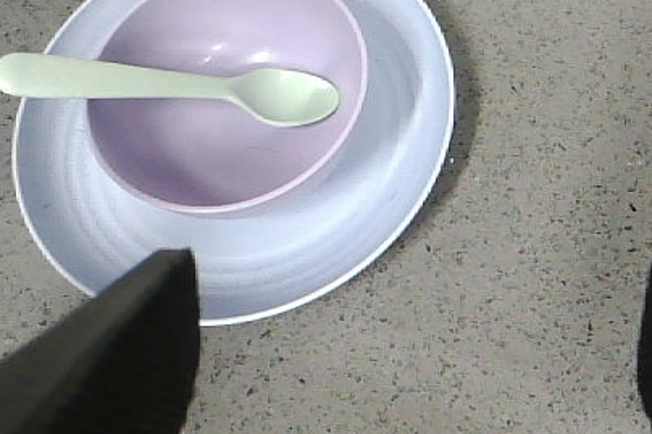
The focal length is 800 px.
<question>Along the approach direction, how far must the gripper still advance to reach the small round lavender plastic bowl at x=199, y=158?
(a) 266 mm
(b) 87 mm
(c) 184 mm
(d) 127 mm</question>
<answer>(a)</answer>
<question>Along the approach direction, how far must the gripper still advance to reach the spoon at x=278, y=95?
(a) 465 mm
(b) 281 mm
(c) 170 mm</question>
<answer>(b)</answer>
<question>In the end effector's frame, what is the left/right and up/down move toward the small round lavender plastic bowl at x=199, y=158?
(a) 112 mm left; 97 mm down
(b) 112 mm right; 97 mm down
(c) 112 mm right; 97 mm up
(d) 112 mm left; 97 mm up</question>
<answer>(a)</answer>
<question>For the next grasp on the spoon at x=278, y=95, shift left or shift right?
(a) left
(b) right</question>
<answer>(a)</answer>
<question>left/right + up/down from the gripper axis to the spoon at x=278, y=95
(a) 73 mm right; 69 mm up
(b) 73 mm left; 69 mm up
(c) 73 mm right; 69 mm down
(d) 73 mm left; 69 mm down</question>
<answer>(d)</answer>
